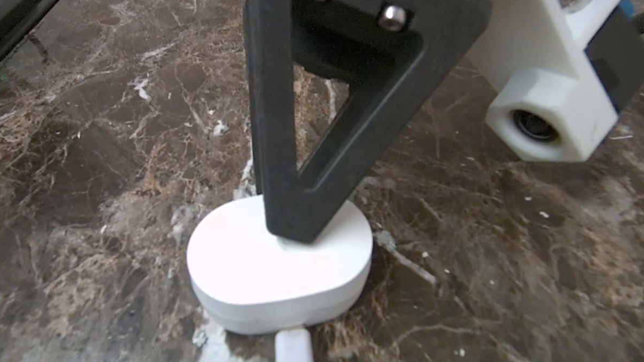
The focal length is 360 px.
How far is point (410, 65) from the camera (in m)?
0.10
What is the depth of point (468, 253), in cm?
14.1
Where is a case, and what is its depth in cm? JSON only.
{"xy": [277, 263], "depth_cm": 11.0}
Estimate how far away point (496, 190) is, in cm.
16.3
